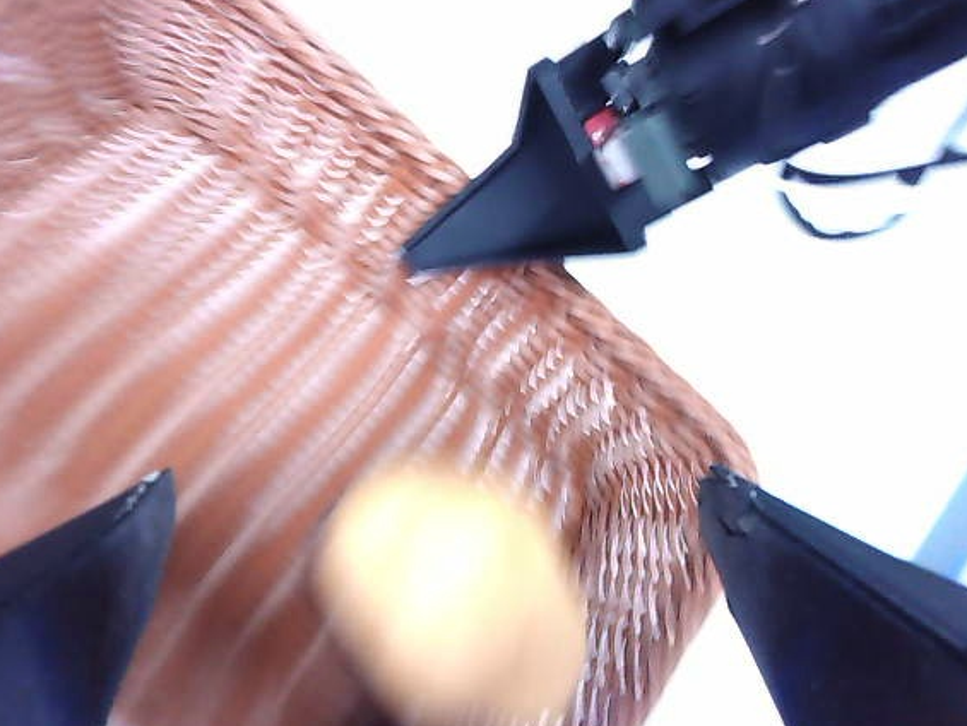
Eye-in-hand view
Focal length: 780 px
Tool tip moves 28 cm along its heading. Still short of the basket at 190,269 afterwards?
No
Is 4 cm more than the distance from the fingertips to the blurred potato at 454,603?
Yes
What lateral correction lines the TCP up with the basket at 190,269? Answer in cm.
left: 9.9
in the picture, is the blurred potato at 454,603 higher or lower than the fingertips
Lower
